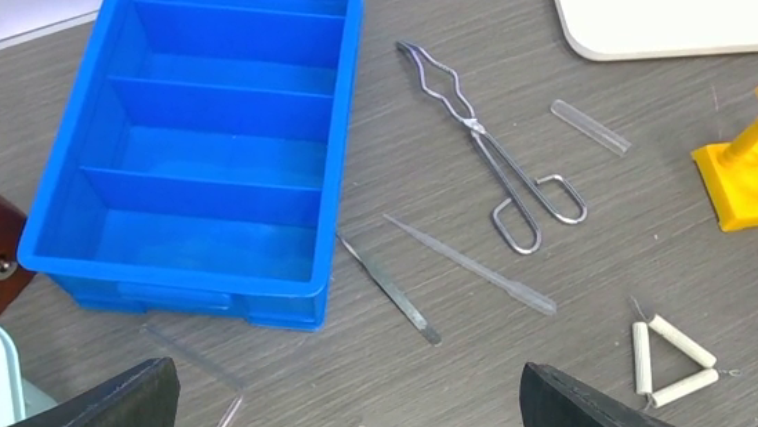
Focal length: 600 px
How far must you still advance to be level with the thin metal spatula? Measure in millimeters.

222 mm forward.

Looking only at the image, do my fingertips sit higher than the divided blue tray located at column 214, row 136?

No.

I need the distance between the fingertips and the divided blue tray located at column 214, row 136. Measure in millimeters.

approx 410 mm

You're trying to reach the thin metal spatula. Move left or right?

Going by the photo, right.

